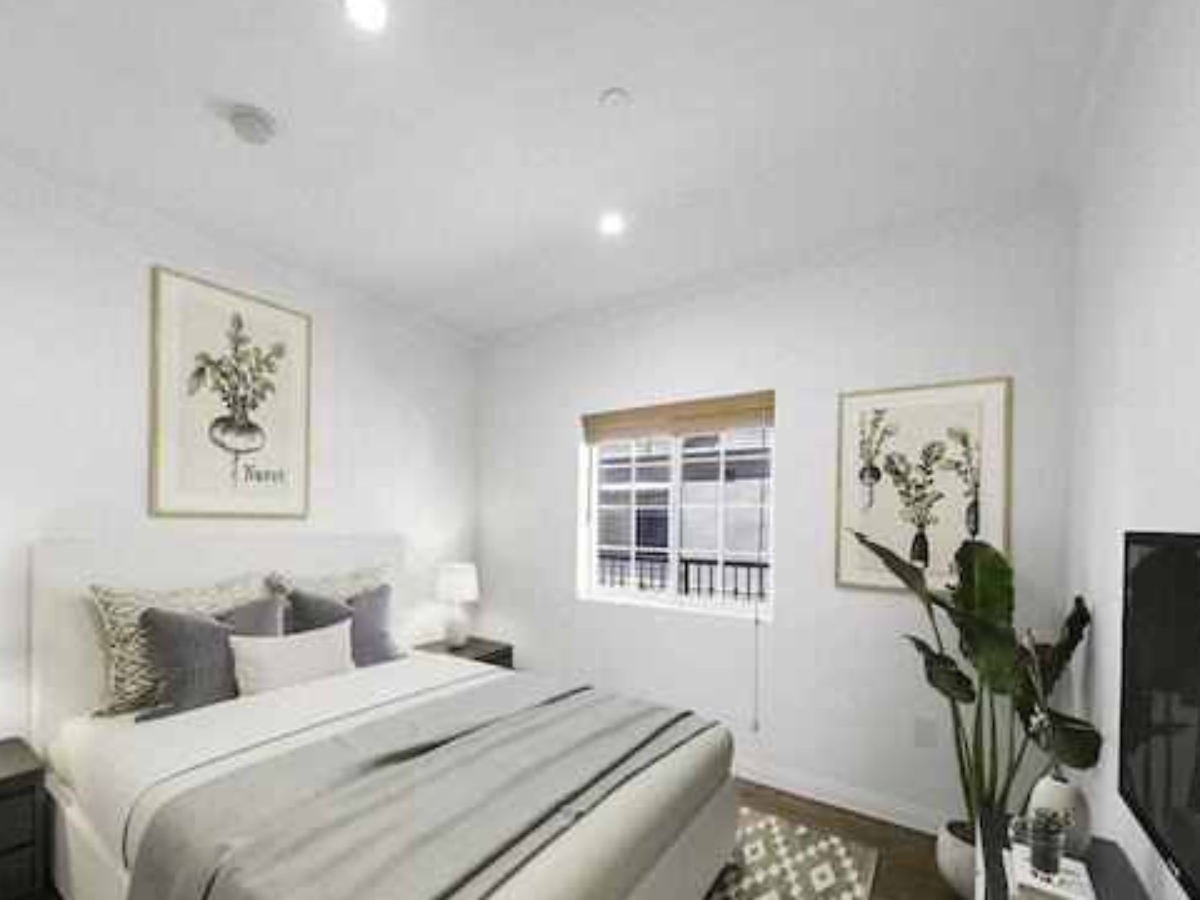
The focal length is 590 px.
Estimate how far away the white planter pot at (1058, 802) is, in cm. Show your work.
Edge pixels: (1034, 784), (1091, 841)
Physical size ~ 21.1 cm
Size in the image = sqrt((1091 - 1034)**2 + (841 - 784)**2) = 81 px
Distance from the camera = focal length * physical size / size in the image = 590 * 21.1 / 81 = 153.7 cm
